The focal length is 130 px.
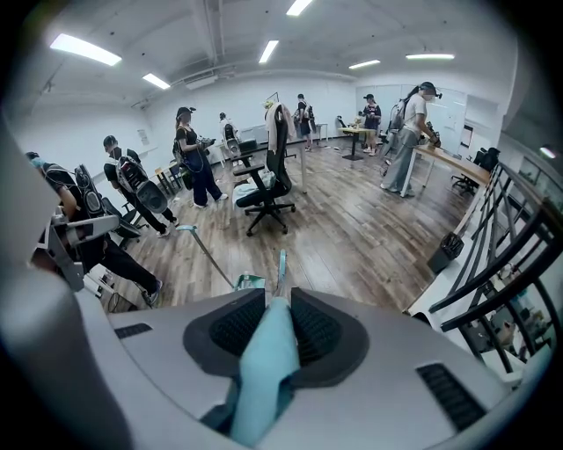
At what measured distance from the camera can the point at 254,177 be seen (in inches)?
39.03

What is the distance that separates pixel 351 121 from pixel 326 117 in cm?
125.6

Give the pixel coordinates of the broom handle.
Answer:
[269,369]

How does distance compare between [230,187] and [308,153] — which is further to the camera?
[308,153]

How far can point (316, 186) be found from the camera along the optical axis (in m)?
2.042

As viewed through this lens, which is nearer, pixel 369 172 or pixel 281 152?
pixel 281 152

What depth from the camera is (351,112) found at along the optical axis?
167.04 inches

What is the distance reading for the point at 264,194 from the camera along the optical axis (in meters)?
1.113

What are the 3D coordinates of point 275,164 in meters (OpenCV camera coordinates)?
(-0.037, -0.542, 1.147)

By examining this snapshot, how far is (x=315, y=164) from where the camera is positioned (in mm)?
2797

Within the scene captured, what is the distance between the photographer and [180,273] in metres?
1.180

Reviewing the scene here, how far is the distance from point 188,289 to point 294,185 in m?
2.021

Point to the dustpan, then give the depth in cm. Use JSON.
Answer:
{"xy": [250, 282], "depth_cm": 100.5}

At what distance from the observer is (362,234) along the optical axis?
1.207 meters

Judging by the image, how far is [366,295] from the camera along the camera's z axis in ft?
2.606

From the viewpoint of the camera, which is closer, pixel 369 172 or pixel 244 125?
pixel 369 172

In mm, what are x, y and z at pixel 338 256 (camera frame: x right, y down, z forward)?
(510, 281, 1087)

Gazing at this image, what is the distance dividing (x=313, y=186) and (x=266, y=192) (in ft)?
3.889

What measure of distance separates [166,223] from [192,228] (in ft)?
7.278
